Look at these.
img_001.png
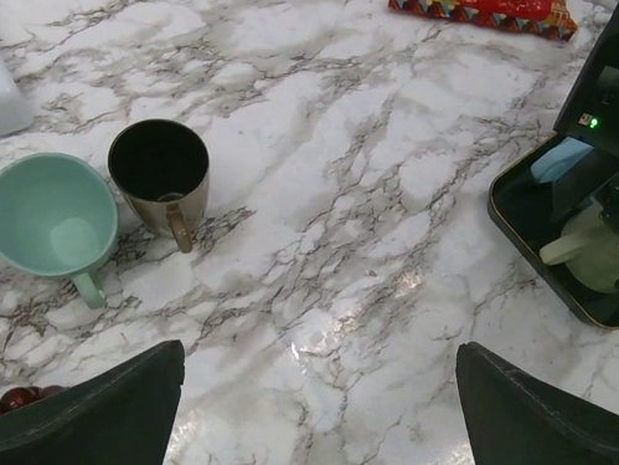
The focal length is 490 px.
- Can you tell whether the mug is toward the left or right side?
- left
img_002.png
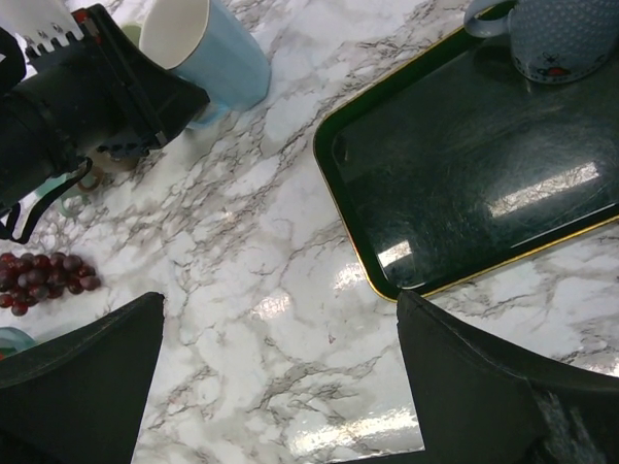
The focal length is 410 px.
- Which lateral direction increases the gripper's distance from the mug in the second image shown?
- right
